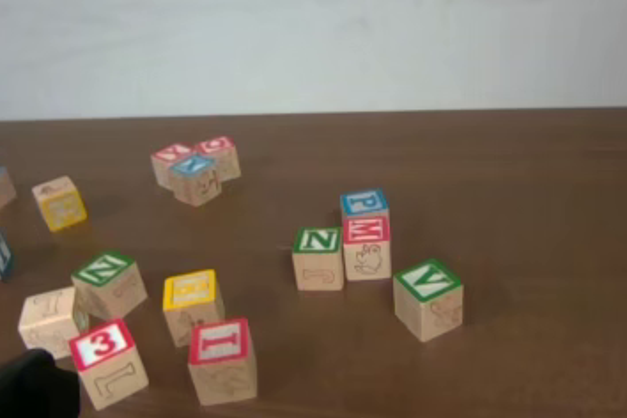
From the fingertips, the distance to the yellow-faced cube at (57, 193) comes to 43.9 cm.
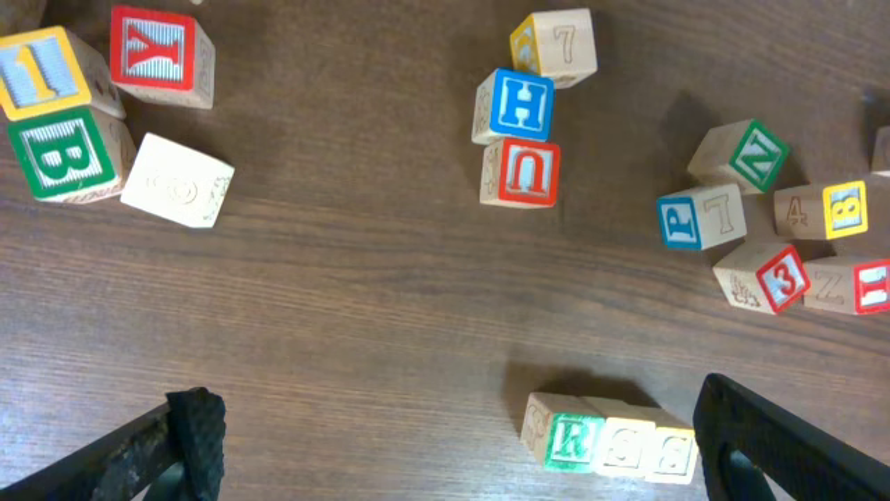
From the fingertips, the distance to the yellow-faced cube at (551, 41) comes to 18.7 cm.
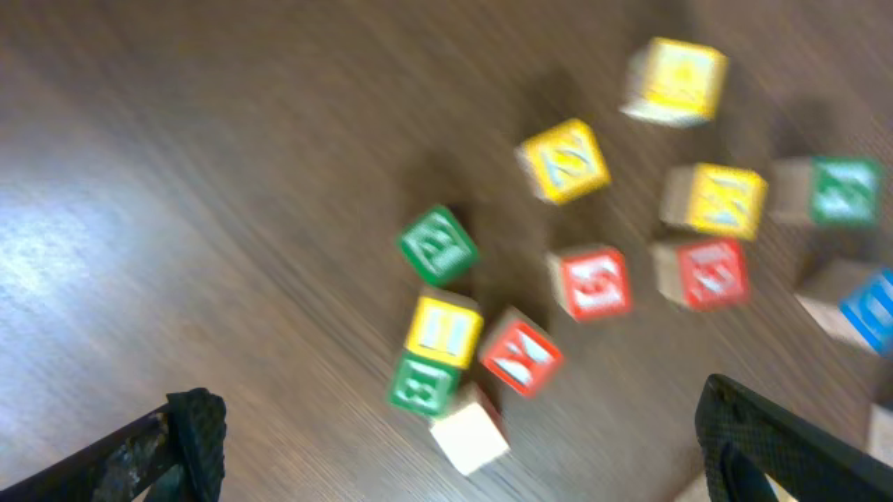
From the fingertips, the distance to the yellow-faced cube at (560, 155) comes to 15.7 cm.
